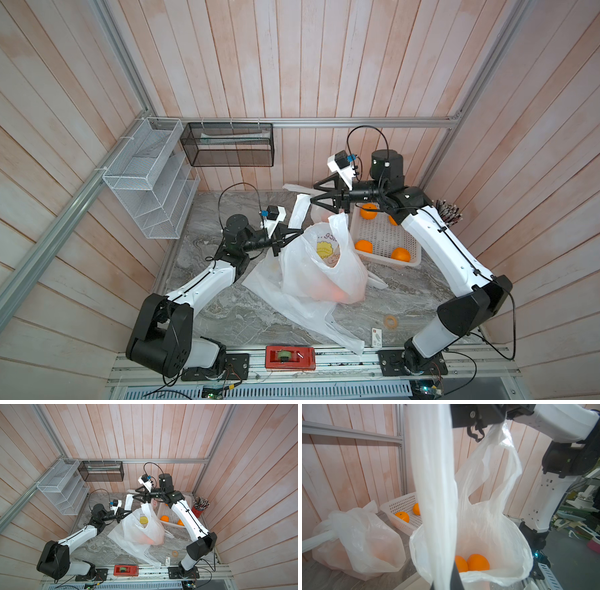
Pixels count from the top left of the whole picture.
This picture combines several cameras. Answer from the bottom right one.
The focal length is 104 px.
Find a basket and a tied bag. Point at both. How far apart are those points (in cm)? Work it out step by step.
Basket: at (398, 506), depth ≈ 54.3 cm
Tied bag: at (358, 537), depth ≈ 24.7 cm
Difference across the image ≈ 6.8 cm
Depth difference = 54.3 - 24.7 = 29.6 cm
Distance = sqrt(difference across the image^2 + depth difference^2) = sqrt(6.8^2 + 29.6^2) = 30.4 cm
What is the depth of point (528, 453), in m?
0.593
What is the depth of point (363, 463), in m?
0.497
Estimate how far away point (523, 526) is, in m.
0.407
